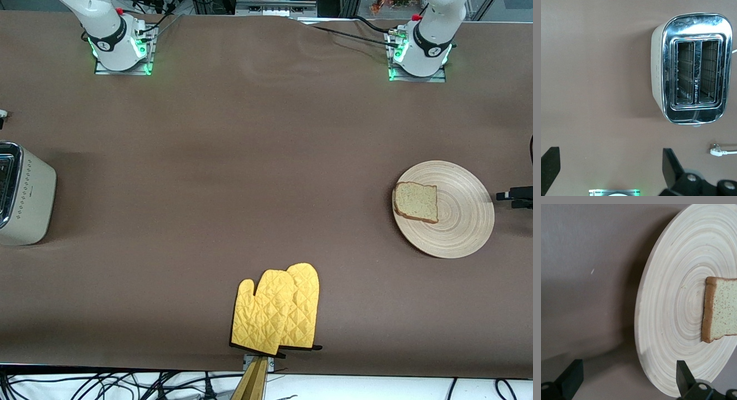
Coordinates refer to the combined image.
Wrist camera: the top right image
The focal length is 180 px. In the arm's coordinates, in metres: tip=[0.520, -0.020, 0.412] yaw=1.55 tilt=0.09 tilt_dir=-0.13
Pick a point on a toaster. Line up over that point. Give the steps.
Toaster: pixel (696, 68)
Where the gripper would land: (621, 80)
Error right in the image ≈ 0.169 m
Error up in the image ≈ 0.053 m
Image right, in the arm's axes = (cos(yaw), sin(yaw)) = (cos(1.55), sin(1.55)) = (0.021, 1.000)
Image up, in the arm's axes = (-sin(yaw), cos(yaw)) = (-1.000, 0.021)
Move = error right * image right + error up * image up = 0.169 * (0.021, 1.000) + 0.053 * (-1.000, 0.021) = (-0.049, 0.170) m
Target = tip + move = (0.520, -0.020) + (-0.049, 0.170) = (0.471, 0.150) m
Length of the move = sqrt((-0.049)^2 + 0.170^2) = 0.177 m
Lined up before the move (within 0.02 m)? 0.177 >= 0.02, so no
